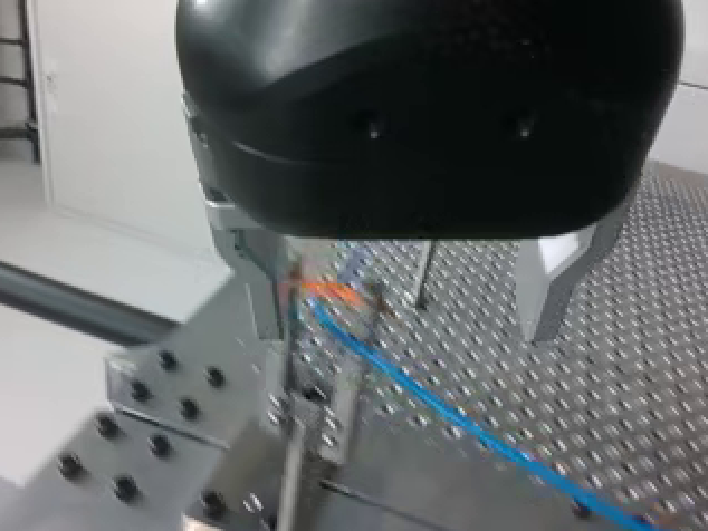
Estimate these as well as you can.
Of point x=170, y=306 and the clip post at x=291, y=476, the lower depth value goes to the clip post at x=291, y=476.
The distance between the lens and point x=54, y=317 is 489 millimetres.
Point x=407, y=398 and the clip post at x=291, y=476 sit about 195 millimetres from each other.
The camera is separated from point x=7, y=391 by 1348 millimetres.
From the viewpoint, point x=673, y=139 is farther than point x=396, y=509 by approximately 983 millimetres.
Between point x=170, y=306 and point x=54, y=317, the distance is 1183 millimetres.
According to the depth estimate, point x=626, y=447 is 410 millimetres from the camera.
